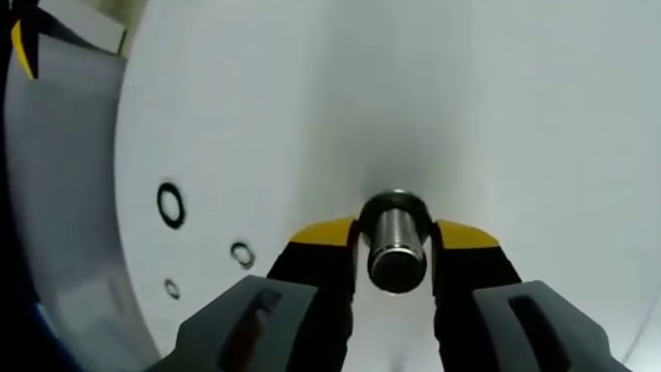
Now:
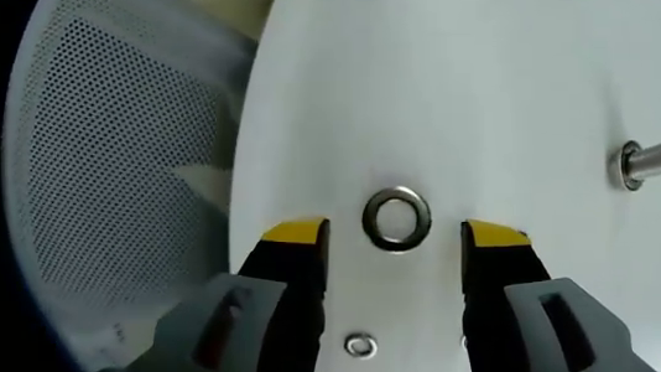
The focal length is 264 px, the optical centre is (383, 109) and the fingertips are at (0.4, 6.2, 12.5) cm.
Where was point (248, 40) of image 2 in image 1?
[123, 59]
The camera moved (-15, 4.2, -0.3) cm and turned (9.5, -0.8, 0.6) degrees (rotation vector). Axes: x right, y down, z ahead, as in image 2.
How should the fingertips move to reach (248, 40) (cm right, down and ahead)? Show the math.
Match in image 1: (123, 59)
Lens distortion: too large to triangulate
Estimated depth: about 18.2 cm
Right of the camera: about -10.6 cm
Down from the camera: about -5.4 cm
From the fingertips = (right, down, depth) - fingertips = (-10.6, -5.4, 18.2) - (0.4, 6.2, 12.5) = (-11.0, -11.6, 5.7) cm
Is that point where the fingertips would close? no
